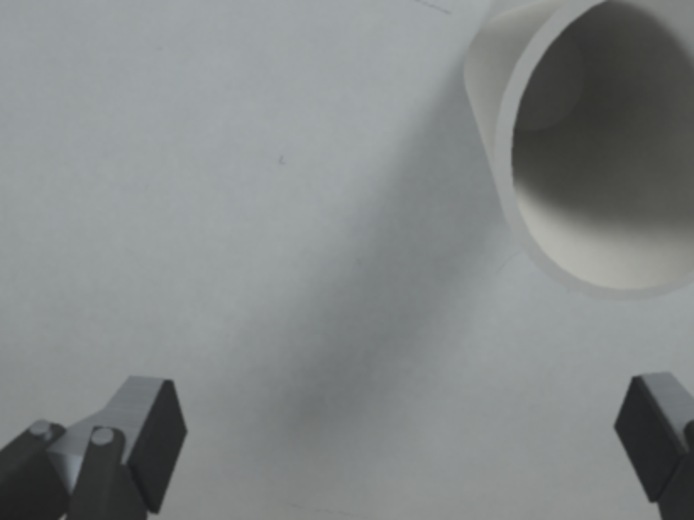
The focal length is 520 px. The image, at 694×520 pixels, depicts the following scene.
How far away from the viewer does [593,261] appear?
102mm

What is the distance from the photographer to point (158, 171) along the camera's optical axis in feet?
0.613

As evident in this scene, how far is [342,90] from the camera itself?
0.556 feet

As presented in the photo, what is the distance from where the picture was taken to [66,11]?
0.157m

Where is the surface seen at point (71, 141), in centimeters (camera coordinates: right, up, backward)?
(-11.0, 4.7, -18.2)

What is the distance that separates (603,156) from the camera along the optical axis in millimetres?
137

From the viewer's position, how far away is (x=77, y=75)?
0.169 meters

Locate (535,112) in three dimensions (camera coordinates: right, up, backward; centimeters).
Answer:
(6.5, 5.1, -16.5)

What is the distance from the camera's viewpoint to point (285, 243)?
0.199 meters

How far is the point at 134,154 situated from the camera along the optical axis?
0.184 meters

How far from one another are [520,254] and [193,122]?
13.4cm

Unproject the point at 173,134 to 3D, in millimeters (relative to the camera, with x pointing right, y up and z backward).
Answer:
(-64, 46, -179)

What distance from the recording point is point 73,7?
0.156 metres
